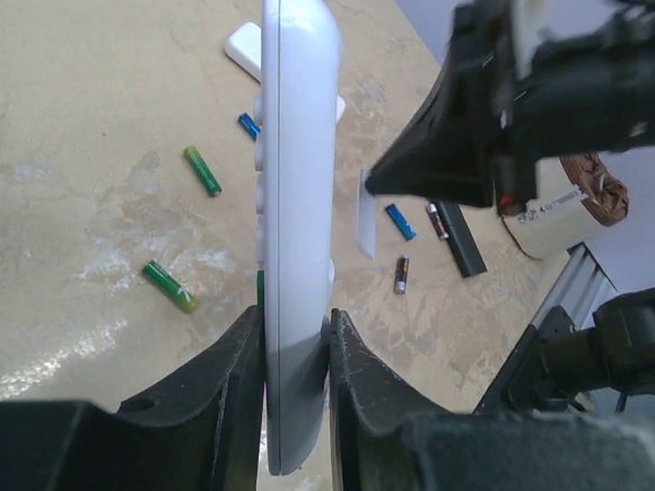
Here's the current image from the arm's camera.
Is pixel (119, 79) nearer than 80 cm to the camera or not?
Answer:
yes
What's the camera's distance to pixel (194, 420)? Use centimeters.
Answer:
I'd estimate 6.2 cm.
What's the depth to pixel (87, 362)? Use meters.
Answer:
0.252 m from the camera.
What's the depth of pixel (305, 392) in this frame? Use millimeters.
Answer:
About 125 mm.
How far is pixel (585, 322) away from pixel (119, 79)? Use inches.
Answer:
It comes to 24.9 in.
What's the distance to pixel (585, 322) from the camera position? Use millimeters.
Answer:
The camera is 610 mm from pixel (585, 322).
